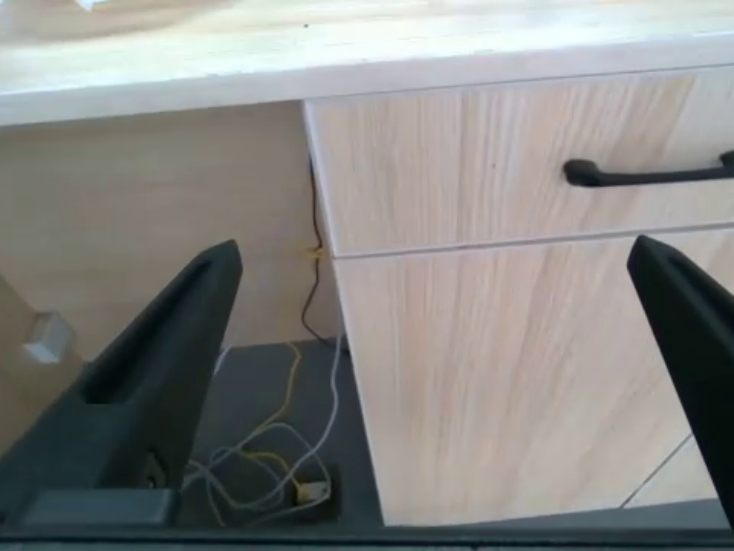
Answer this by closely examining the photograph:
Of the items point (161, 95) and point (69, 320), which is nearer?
point (161, 95)

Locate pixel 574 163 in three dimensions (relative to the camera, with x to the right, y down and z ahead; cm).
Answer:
(14.0, -7.6, 33.2)

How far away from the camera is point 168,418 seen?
0.09 meters

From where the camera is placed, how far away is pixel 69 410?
0.08 meters

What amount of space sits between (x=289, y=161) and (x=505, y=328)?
1.742 feet

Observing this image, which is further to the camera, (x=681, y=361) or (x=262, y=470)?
(x=262, y=470)

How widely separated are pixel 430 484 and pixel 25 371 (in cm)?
90.3

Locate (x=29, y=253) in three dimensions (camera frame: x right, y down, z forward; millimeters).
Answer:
(-658, -43, 1032)

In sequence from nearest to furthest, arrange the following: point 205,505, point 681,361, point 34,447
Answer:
point 34,447, point 681,361, point 205,505

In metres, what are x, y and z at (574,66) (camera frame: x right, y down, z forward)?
(0.119, -0.120, 0.282)

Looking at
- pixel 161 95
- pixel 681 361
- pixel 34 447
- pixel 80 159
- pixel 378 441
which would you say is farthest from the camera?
pixel 80 159

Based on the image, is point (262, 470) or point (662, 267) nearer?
point (662, 267)

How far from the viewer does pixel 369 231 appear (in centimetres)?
37.2

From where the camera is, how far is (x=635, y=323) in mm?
520

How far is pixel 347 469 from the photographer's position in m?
1.09

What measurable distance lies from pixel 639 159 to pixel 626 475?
2.412 ft

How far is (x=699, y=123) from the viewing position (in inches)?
12.42

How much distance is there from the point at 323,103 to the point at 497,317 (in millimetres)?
290

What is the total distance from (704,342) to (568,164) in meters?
0.27

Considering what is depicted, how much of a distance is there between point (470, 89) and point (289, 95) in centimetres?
10.2

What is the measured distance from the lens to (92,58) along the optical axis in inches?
12.19

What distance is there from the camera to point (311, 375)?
1214 mm

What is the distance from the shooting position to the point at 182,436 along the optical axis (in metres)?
0.09
